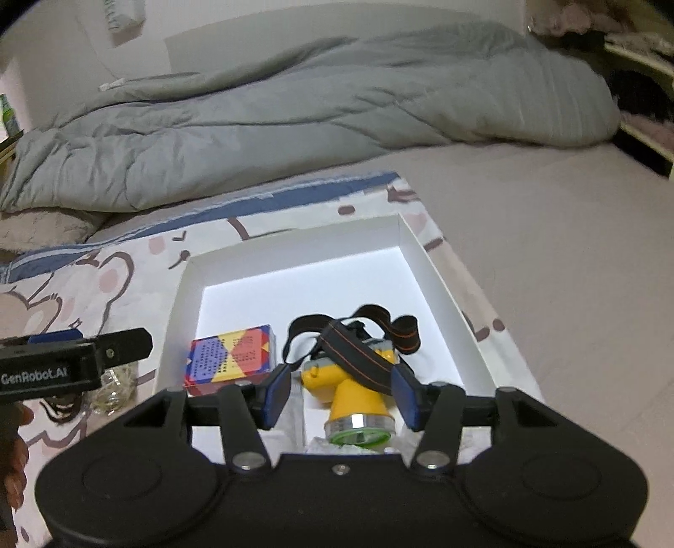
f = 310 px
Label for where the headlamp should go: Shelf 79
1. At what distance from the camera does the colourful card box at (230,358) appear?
It's roughly 276 millimetres from the lens.
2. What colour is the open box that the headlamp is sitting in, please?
It is white.
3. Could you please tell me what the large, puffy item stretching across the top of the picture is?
It is a grey duvet lying bunched up on the bed.
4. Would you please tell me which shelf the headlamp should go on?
Shelf 79.
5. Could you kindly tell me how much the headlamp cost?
Sorry, the photo can't show its price.
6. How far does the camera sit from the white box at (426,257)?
Roughly 309 millimetres from the viewpoint.
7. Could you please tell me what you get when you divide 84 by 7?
Dividing 84 by 7 gives 12.
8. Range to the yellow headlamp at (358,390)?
Its depth is about 215 millimetres.
